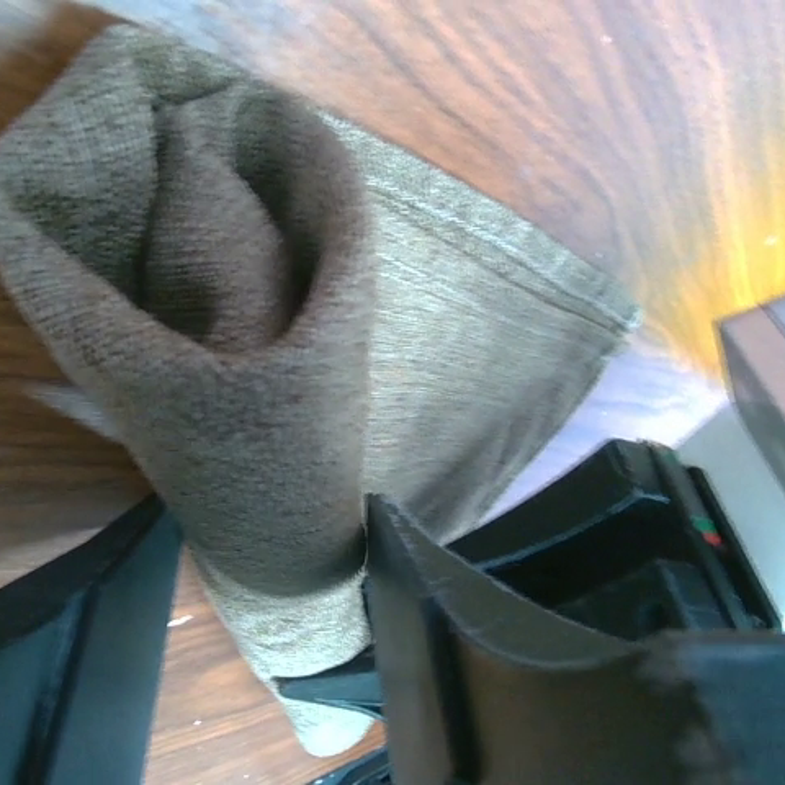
fingertip-to-cloth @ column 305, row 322 lateral offset: 0.3 in to the right
the cloth distance to camera: 3.6 in
